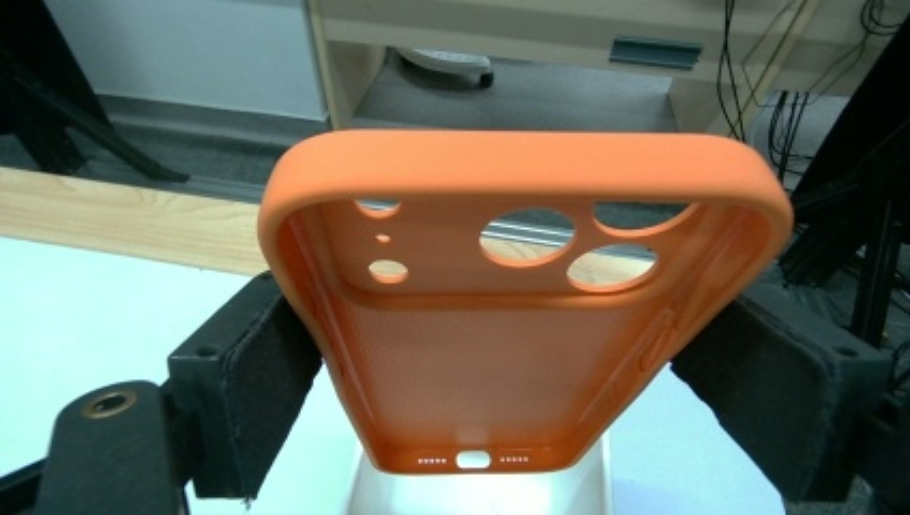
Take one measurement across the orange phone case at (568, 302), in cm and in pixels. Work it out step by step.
Real size ≈ 6.9 cm
Edge pixels: (290, 302), (728, 302)
Apparent size = 728 − 290 = 438 px
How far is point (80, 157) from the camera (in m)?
1.407
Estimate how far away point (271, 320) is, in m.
0.074
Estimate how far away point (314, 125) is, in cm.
149.2
